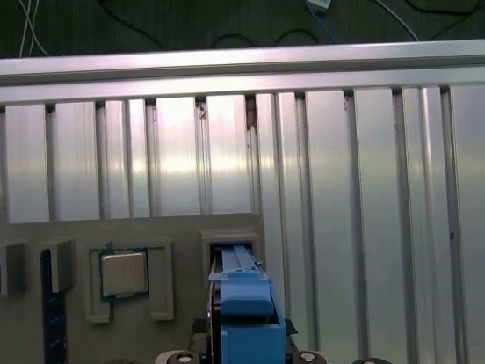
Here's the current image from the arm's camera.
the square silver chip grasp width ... 3 cm
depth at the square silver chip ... 26 cm
